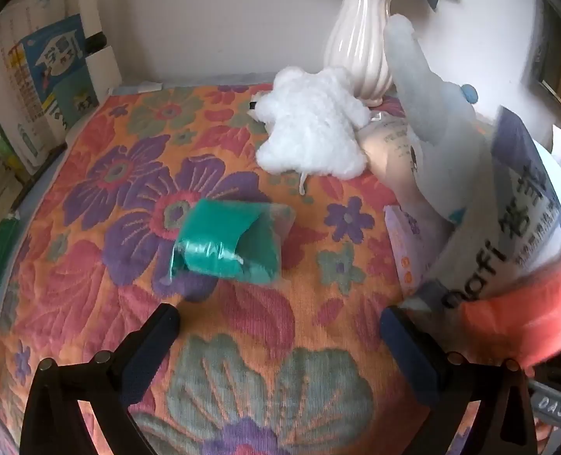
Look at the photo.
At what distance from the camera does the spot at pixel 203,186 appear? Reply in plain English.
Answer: From where the picture was taken, the spot at pixel 203,186 is about 0.158 m away.
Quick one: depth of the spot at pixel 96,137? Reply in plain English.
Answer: The camera is separated from the spot at pixel 96,137 by 0.201 m.
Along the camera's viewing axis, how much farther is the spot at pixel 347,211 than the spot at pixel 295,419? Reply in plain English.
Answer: Along the optical axis, the spot at pixel 347,211 is offset behind the spot at pixel 295,419 by 0.069 m.
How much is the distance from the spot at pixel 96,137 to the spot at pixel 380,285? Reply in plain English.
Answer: distance from the spot at pixel 96,137 to the spot at pixel 380,285 is roughly 0.311 m
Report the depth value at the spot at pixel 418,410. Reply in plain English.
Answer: The depth at the spot at pixel 418,410 is 0.076 m.
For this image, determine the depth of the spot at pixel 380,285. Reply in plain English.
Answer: From the viewpoint of this photo, the spot at pixel 380,285 is 0.118 m away.
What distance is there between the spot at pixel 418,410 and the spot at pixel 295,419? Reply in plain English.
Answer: From the spot at pixel 418,410 to the spot at pixel 295,419 it is 0.062 m.
